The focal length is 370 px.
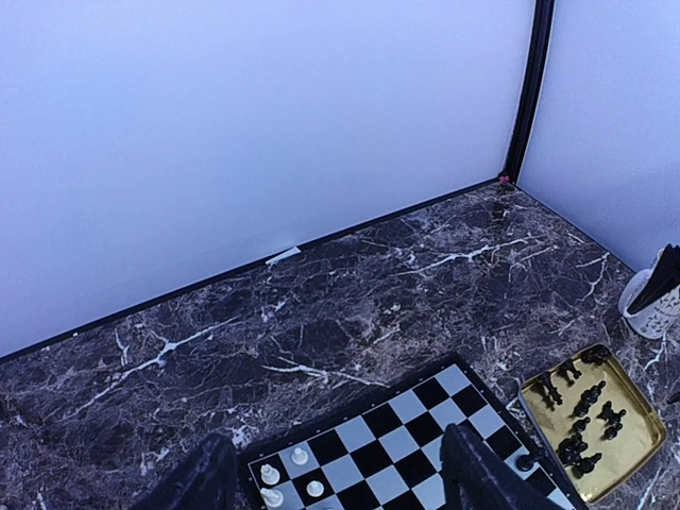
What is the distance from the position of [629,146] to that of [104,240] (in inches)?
35.77

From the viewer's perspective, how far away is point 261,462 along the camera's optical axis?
315 mm

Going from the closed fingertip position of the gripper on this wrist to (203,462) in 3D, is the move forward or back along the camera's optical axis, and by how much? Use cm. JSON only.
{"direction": "back", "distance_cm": 2.1}

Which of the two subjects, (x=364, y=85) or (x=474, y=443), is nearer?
(x=474, y=443)

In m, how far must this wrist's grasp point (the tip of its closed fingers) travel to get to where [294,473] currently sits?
0.27

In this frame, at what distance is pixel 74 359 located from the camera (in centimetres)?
41.2

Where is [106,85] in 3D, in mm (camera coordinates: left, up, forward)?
(254, 194, 328)

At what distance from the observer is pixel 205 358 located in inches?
16.84

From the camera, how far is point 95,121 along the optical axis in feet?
1.13

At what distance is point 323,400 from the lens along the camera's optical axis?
0.39 metres

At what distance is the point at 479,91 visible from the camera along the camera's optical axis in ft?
2.02

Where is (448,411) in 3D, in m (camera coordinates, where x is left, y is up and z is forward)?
(-0.126, -0.167, 0.354)

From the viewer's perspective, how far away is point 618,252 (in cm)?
60.5

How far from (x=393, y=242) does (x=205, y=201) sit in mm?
303

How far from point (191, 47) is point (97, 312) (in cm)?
40.6

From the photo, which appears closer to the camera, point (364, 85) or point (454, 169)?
point (364, 85)

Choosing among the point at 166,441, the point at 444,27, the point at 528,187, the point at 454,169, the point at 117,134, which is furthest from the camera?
the point at 528,187

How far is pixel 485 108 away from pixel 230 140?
50.9cm

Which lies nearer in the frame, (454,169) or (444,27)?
(444,27)

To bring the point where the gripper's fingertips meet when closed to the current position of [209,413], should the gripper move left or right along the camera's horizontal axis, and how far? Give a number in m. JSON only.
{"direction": "left", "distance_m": 0.140}

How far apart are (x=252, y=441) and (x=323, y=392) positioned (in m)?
0.10

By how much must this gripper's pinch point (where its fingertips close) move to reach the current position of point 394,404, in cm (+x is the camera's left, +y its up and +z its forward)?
(-6.6, -10.4, 27.3)

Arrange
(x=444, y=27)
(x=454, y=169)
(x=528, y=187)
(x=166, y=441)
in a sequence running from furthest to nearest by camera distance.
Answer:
(x=528, y=187), (x=454, y=169), (x=444, y=27), (x=166, y=441)

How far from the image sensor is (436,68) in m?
0.54

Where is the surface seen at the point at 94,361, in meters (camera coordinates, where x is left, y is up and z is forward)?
(0.324, -0.144, 0.412)

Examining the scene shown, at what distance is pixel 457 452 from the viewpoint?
2.94 inches

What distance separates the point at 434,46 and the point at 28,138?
0.59 m
